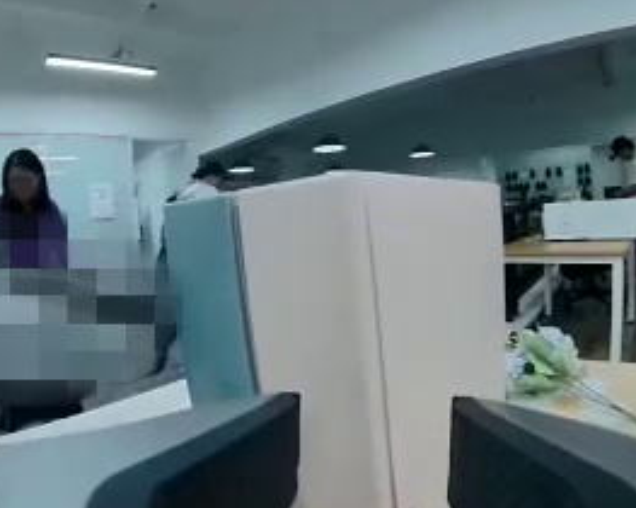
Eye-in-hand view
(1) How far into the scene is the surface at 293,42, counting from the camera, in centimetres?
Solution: Around 367.6 cm
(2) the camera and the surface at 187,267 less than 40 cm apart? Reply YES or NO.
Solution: YES
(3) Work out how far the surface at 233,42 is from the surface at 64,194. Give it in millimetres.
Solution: Around 2985 mm
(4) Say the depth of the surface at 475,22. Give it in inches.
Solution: Around 89.0 in
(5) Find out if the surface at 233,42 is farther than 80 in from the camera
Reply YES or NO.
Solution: YES
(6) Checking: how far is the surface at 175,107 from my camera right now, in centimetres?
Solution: Around 510.9 cm
